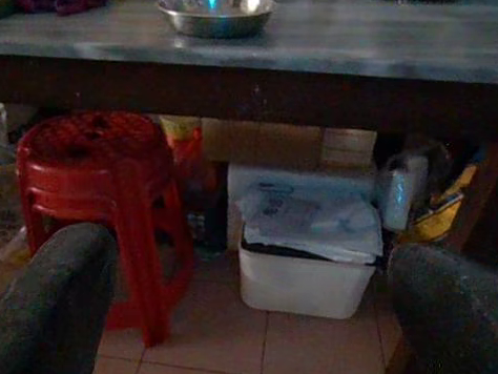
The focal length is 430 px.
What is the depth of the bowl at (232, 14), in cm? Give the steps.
True size ≈ 12.7 cm
Edges: (165, 14), (270, 14)
Size in pixels = 270 - 165 = 105 px
Depth = focal length · true size / size in pixels = 430 · 12.7 / 105 = 52.0 cm
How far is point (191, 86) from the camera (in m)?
0.53
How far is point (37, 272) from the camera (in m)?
0.07
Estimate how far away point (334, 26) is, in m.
0.57
